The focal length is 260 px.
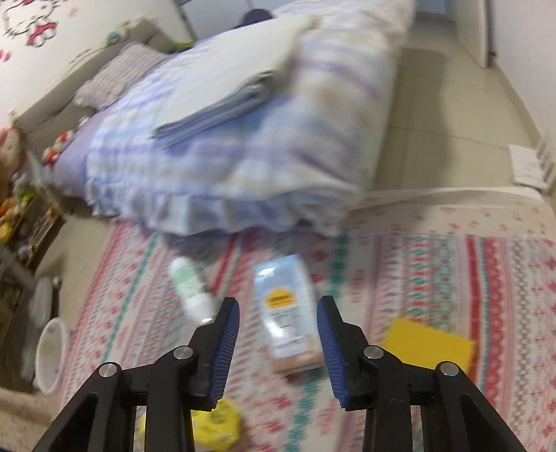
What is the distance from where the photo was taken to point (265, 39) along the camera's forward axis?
0.261 metres

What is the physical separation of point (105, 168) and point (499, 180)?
1131 mm

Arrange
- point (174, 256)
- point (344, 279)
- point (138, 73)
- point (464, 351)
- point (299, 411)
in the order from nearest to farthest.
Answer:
point (464, 351) → point (299, 411) → point (344, 279) → point (174, 256) → point (138, 73)

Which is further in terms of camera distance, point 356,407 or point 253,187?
point 253,187

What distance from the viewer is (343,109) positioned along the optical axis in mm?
203

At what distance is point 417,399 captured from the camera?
5.1 centimetres

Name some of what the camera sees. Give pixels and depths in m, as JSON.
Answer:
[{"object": "bottle", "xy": [191, 287], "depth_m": 0.304}, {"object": "yellow packet", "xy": [218, 429], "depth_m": 0.187}, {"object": "sponge", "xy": [429, 342], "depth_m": 0.188}, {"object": "blue carton", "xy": [287, 309], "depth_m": 0.250}]

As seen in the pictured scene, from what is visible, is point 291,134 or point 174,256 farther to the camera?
point 174,256

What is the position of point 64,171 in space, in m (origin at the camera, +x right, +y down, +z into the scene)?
(-1.089, -0.318, 0.937)

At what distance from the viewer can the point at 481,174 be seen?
670 mm

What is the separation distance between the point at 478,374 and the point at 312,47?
0.375m

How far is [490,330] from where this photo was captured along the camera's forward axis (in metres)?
0.192

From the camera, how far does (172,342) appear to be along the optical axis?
1.000 ft

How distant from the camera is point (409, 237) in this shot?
0.286 m

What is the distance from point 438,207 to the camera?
0.963ft

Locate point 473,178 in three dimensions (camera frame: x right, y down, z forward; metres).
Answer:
(0.639, -0.185, 0.672)

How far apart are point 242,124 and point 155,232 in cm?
28.0

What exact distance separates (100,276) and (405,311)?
0.526 meters
